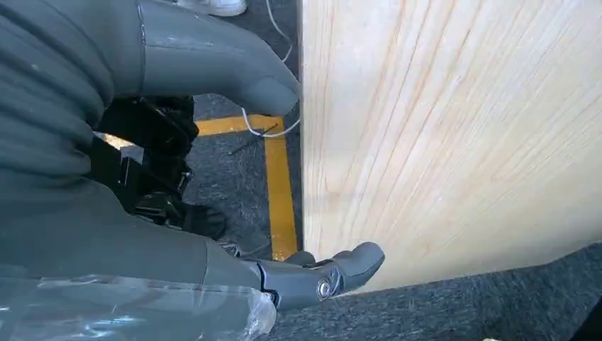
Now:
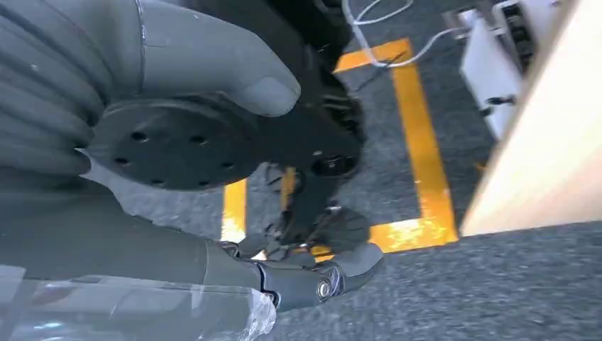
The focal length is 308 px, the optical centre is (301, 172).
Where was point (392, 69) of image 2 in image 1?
[264, 139]
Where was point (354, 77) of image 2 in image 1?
[230, 141]
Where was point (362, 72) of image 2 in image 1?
[238, 138]
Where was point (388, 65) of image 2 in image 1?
[262, 135]
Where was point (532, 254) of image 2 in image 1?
[357, 317]
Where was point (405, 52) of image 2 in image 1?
[278, 124]
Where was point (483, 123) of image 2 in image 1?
hidden
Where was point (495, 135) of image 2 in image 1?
hidden
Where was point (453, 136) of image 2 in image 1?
hidden
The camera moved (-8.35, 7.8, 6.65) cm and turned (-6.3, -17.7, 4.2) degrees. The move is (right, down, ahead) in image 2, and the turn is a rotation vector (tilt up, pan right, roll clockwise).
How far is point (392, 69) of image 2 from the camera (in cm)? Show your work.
Same point in image 1: (264, 139)
Lens distortion: small
Without the rotation = (264, 139) rotated by (6.3, 17.7, -4.2) degrees = (357, 103)
Shift in x = 357 - 392 = -35 px
Pixels from centre = 357 - 301 = 56 px
Depth = (focal length * move right - pixels from centre * move ahead) / shift = (308 * (-8.35) - 56 * 6.65) / (-35) = (-2571.8 - 372.4) / (-35) = -2944.2 / (-35) = 84.1 cm
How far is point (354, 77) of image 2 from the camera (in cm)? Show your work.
Same point in image 1: (230, 141)
Lens distortion: small
Without the rotation = (230, 141) rotated by (6.3, 17.7, -4.2) degrees = (323, 109)
Shift in y = 109 - 77 = 32 px
Pixels from centre = 109 - 172 = -63 px
Depth = (focal length * move down - pixels from centre * move ahead) / shift = (308 * 7.8 - (-63) * 6.65) / 32 = (2402.4 - (-418.95)) / 32 = 2821.35 / 32 = 88.2 cm
